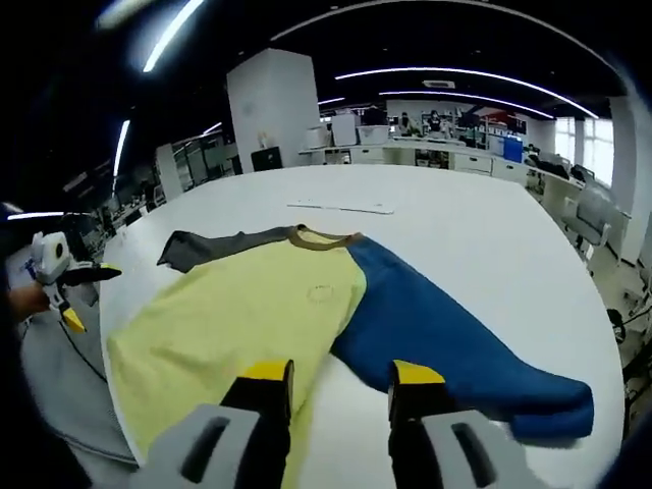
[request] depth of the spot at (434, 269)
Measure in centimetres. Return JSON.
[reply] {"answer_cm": 27.0}
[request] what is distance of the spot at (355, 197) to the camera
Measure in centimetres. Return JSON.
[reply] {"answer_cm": 53.7}
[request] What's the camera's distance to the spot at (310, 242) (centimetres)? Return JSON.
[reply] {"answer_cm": 35.0}
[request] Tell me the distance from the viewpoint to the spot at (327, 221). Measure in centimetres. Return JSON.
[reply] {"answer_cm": 43.6}
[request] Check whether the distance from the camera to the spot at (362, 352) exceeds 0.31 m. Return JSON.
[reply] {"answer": false}
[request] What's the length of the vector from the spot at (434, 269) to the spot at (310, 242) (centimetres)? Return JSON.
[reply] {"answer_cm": 19.7}
